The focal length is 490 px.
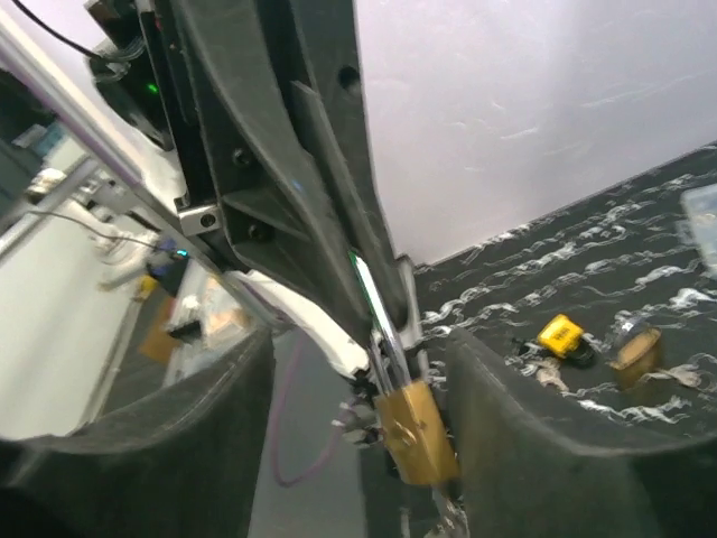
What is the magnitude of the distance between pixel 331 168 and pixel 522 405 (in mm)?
94

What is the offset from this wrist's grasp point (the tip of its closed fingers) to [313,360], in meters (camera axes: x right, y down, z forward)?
(-0.075, 0.144, 0.719)

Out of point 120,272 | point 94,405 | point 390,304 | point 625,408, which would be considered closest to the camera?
point 390,304

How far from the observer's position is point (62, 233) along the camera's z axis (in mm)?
2740

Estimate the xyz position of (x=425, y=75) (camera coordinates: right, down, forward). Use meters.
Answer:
(0.098, -0.282, 0.710)

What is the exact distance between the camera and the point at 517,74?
2.335ft

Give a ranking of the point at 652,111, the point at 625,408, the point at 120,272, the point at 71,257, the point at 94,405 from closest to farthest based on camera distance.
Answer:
the point at 625,408
the point at 652,111
the point at 120,272
the point at 94,405
the point at 71,257

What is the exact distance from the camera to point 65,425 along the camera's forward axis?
2.30 meters

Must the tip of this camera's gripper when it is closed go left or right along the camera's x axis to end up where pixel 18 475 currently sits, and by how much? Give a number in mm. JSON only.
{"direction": "left", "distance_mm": 26}

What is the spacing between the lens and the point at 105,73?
10.50 inches

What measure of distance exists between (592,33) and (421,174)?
1.034 ft

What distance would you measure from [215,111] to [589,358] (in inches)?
23.25

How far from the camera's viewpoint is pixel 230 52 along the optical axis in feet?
0.47

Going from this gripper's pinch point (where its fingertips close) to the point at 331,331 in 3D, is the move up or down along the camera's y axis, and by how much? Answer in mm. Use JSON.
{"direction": "down", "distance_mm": 54}

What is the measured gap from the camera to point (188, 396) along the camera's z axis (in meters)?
0.09

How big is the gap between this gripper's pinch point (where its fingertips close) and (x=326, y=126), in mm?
64

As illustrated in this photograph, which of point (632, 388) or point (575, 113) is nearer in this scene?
point (632, 388)

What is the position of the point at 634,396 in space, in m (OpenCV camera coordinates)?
(0.324, 0.149, 0.558)

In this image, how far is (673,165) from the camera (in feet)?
2.49

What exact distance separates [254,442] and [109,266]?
4.816 feet

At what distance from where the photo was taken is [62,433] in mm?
2274

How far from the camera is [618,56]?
0.70 meters

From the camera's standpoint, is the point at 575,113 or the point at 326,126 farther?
the point at 575,113

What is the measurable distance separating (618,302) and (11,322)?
255.1cm

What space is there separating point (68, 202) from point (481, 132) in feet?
2.42

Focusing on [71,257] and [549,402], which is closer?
[549,402]

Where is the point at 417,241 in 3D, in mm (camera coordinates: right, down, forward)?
(111, -51, 909)
